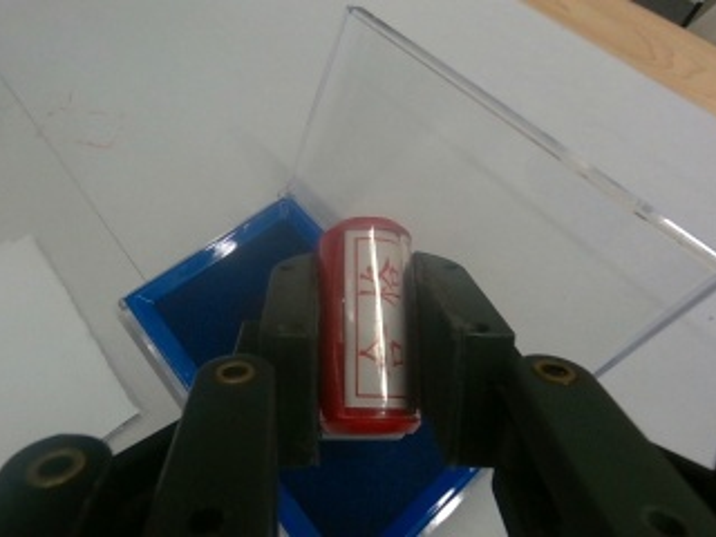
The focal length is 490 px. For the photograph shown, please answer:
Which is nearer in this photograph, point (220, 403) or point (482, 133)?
point (220, 403)

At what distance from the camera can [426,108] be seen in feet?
0.544

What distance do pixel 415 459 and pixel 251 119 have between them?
0.622 feet

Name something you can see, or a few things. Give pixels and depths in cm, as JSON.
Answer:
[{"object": "red cylindrical stamp", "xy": [363, 325], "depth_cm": 9.3}]

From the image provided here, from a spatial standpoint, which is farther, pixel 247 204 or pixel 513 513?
pixel 247 204

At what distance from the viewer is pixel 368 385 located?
89 millimetres

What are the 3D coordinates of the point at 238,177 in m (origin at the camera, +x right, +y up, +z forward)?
(-0.060, 0.045, 0.239)

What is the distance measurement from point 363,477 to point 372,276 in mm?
92

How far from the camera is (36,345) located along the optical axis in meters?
0.185

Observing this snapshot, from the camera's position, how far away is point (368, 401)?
3.48 inches

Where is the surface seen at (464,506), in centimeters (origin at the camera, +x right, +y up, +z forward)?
(3.7, -8.3, 17.2)

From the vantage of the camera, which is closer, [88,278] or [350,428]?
[350,428]

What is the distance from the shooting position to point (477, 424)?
0.078 m

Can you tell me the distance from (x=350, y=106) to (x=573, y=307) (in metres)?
0.108

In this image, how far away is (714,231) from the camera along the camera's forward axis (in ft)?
0.798

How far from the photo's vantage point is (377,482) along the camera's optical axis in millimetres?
160

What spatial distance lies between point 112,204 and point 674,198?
0.276 m

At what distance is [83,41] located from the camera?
28.3 cm
